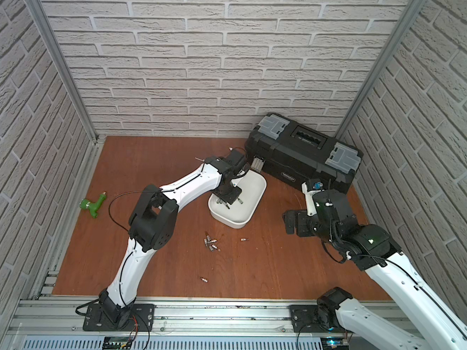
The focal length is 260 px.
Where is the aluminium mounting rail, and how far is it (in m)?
(172, 317), 0.766 m
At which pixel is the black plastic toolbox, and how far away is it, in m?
(333, 165), 0.901 m
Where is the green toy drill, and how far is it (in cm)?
(93, 207), 97.3 cm
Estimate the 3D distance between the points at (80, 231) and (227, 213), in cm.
54.6
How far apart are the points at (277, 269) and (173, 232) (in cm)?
44.6
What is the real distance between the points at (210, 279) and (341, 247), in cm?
45.7
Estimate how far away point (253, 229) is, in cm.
93.9
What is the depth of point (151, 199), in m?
0.563
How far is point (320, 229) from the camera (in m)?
0.600
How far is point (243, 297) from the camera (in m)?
0.796
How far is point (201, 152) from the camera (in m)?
1.170
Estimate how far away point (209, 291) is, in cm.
80.3
